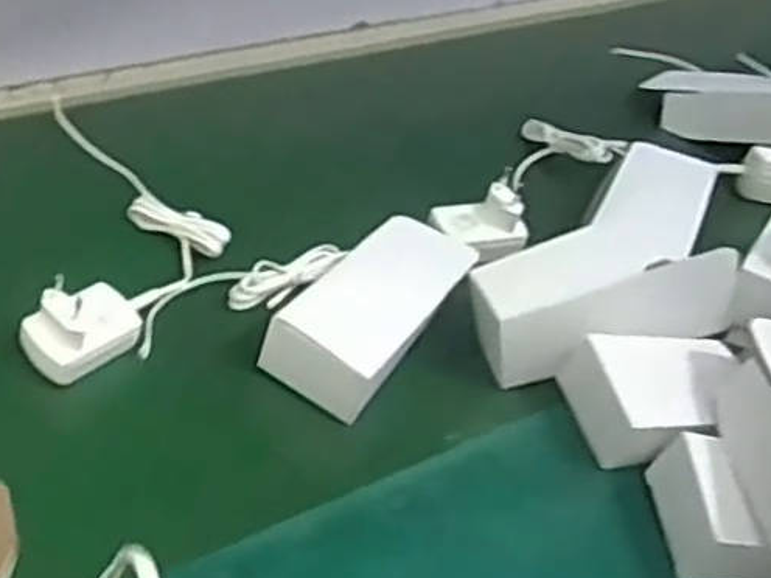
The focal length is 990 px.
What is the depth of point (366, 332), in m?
0.568
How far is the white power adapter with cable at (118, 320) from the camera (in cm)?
63.2
